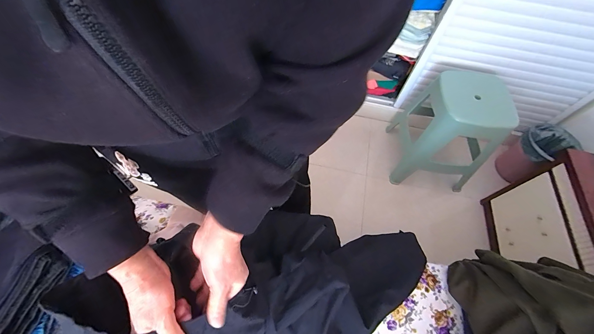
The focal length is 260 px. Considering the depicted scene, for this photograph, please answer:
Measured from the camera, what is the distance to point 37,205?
27.0 cm

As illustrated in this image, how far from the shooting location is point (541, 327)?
44.4cm

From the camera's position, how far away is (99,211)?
0.306m

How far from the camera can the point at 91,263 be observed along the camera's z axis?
0.304m

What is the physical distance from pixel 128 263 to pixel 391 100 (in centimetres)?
140.0

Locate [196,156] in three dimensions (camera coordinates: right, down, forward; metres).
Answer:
(-0.145, -0.016, 0.371)

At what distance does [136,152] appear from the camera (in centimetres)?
36.9

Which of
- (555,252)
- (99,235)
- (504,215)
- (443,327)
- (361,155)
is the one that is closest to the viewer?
(99,235)

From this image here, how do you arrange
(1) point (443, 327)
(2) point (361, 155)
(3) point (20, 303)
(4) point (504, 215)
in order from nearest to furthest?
1. (3) point (20, 303)
2. (1) point (443, 327)
3. (4) point (504, 215)
4. (2) point (361, 155)

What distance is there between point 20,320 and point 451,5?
150.3 cm

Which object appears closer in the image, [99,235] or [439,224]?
[99,235]

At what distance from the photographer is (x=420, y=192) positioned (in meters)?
1.324

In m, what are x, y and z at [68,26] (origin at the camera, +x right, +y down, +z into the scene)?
(-0.092, -0.057, 0.104)

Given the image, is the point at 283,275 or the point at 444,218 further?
the point at 444,218

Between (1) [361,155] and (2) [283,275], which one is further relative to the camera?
(1) [361,155]

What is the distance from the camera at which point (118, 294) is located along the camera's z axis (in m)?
0.439

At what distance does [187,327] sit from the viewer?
34.4 cm

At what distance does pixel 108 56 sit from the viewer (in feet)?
0.388

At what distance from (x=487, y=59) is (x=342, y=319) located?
111.3cm

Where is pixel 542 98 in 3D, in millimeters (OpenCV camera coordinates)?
(1052, -295, 1099)

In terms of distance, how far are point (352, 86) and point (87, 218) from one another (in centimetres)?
32.7

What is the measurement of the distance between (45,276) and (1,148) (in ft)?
1.267

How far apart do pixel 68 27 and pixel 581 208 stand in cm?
117.4
